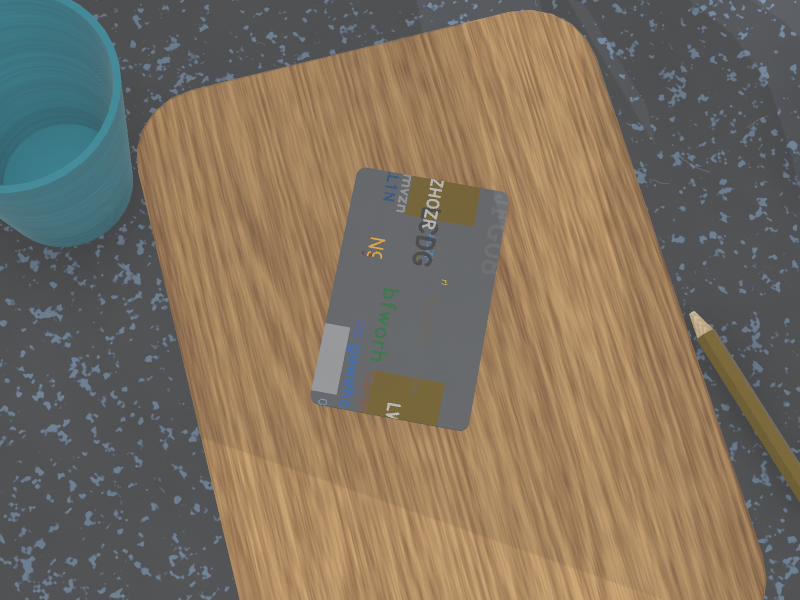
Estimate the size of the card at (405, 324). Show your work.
True span ≈ 8.6 cm
Endpoints: (388, 417), (432, 179)
Apparent span = √((432 - 388)² + (417 - 179)²) = 242 px
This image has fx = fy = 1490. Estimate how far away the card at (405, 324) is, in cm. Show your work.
Depth = focal length · true span / apparent span = 1490 · 8.6 / 242 = 53.0 cm
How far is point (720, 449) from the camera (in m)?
0.496
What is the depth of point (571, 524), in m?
0.489
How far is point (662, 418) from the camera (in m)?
0.499
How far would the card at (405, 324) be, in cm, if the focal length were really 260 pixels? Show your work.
Depth = focal length · true span / apparent span = 260 · 8.6 / 242 = 9.2 cm
